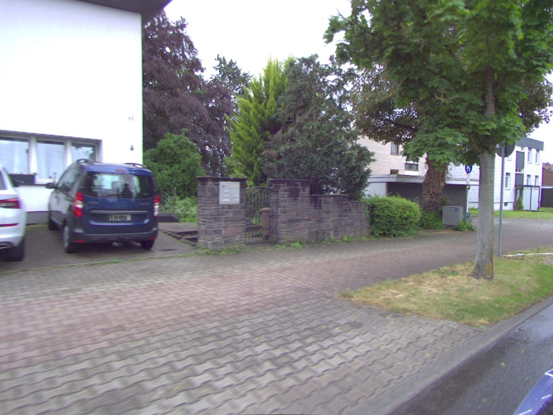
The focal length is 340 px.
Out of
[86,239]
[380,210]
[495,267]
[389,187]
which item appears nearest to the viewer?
[86,239]

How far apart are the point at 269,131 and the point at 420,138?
941cm

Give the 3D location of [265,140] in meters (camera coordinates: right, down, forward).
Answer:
(-0.44, -2.66, 14.10)

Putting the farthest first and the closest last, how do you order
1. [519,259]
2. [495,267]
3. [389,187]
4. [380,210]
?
1. [389,187]
2. [380,210]
3. [519,259]
4. [495,267]

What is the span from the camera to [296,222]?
9.31 meters

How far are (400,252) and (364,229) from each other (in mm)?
2848

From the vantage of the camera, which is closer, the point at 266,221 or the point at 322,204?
the point at 266,221

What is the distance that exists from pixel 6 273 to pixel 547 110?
20.0 meters

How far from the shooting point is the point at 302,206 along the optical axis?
943 cm

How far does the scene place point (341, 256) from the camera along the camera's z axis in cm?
773

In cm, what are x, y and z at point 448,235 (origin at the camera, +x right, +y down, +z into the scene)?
(631, 99, 1249)

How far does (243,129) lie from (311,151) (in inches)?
157

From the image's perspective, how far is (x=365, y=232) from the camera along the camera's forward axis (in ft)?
37.8

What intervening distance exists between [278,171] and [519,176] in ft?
105

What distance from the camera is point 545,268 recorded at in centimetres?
717

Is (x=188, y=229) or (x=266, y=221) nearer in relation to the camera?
(x=266, y=221)

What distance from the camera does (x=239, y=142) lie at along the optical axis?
1485 cm

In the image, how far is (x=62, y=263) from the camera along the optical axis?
5963mm

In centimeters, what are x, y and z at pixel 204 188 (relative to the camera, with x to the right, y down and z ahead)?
(-161, -39, 766)

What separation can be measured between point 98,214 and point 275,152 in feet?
24.1

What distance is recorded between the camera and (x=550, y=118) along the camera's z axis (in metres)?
15.4

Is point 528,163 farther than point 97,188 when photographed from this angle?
Yes

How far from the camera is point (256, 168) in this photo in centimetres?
1435
